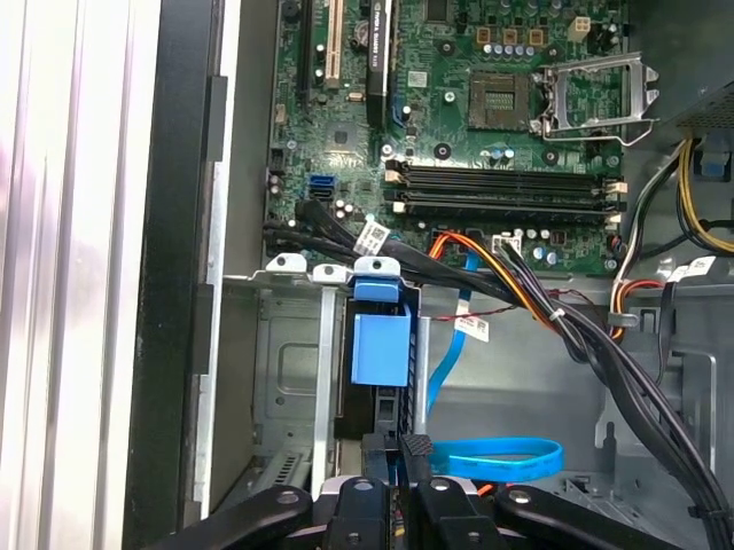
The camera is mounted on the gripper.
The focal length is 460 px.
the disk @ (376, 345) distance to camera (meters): 0.170
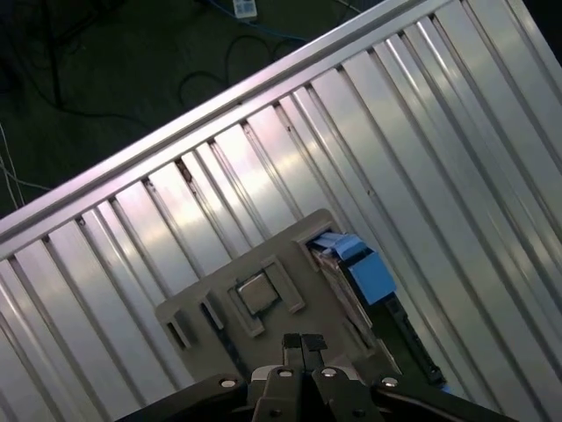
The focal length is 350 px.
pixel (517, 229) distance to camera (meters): 0.378
